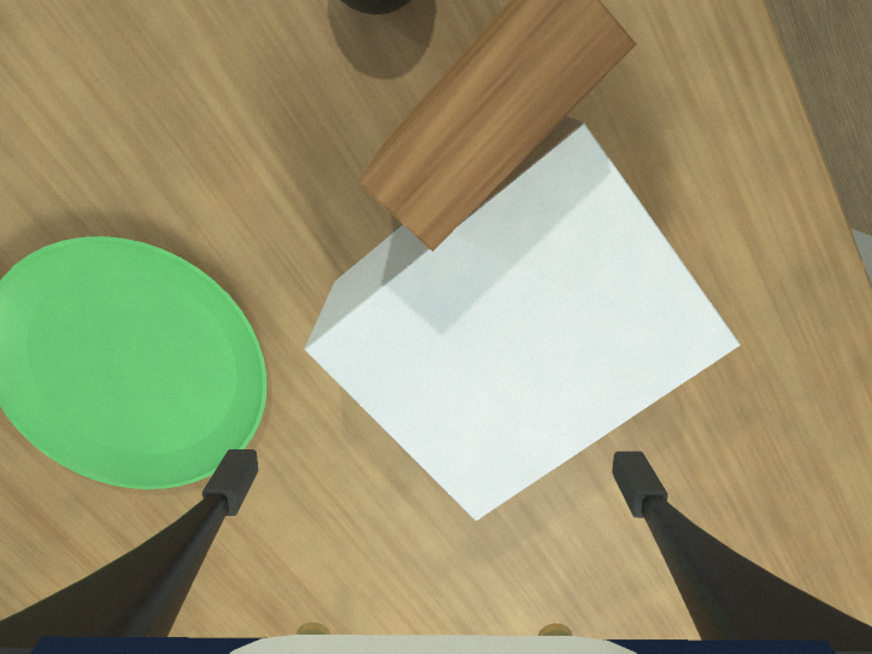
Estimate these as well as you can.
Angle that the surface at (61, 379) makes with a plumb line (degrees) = 90
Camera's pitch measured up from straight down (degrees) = 22
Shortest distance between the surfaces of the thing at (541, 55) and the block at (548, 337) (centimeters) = 0.6
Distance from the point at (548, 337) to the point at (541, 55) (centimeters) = 10.1
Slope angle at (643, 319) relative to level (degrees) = 0
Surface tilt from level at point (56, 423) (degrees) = 22
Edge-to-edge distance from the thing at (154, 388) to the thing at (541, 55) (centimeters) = 10.1
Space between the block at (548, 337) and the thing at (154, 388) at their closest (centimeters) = 4.4
